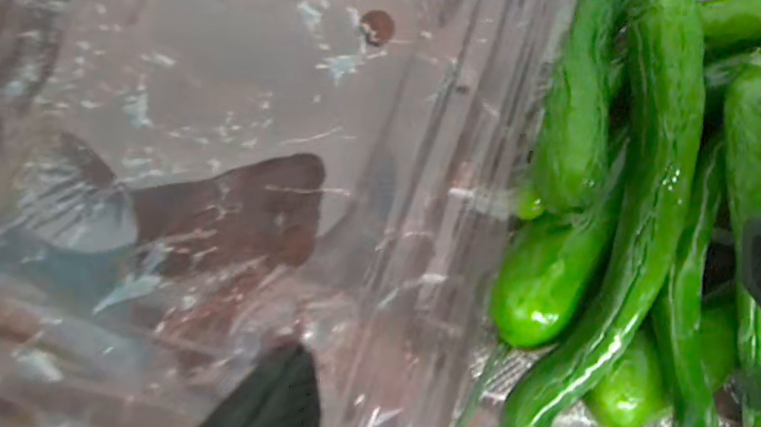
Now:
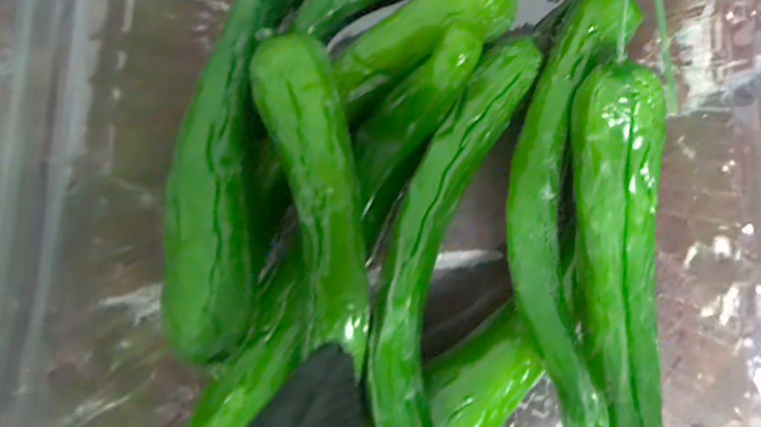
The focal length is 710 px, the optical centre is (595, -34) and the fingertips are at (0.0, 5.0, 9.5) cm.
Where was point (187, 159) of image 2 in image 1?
[576, 46]
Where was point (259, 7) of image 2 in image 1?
out of view
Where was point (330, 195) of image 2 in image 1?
[690, 121]
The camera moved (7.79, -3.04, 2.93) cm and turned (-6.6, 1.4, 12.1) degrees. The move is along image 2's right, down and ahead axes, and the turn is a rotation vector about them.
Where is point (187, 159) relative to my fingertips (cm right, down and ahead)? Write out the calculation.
Match in image 1: (576, 46)
Lens distortion: small
With the camera's turn undone = (576, 46) rotated by (6.6, -1.4, -12.1) degrees = (567, -31)
Shift in x = 567 − 187 = 380 px
Pixels from centre = 567 − 595 = -28 px
Depth = (focal length × move right − pixels from centre × move ahead) ÷ shift = (710 × 7.79 − (-28) × 2.93) ÷ 380 = (5530.9 − (-82.04)) ÷ 380 = 5612.94 ÷ 380 = 14.8 cm
Right of the camera ≈ -8.5 cm
Down from the camera ≈ 3.8 cm
Offset = (right, down, depth) − fingertips = (-8.5, 3.8, 14.8) − (0.0, 5.0, 9.5) = (-8.5, -1.2, 5.3) cm
Between the fingers? no
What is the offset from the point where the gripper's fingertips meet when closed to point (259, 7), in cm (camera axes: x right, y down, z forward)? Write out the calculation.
Match in image 1: out of view, so can't triangulate
Depth by eye ≈ 16.2 cm
Right of the camera = (x − centre x) × depth ÷ focal length = (259 − 595) × 16.2 ÷ 710 = -7.7 cm
Down from the camera = (y − centre y) × depth ÷ focal length = (7 − (-34)) × 16.2 ÷ 710 = 0.9 cm
Offset = (right, down, depth) − fingertips = (-7.7, 0.9, 16.2) − (0.0, 5.0, 9.5) = (-7.7, -4.1, 6.7) cm
Between the fingers? no
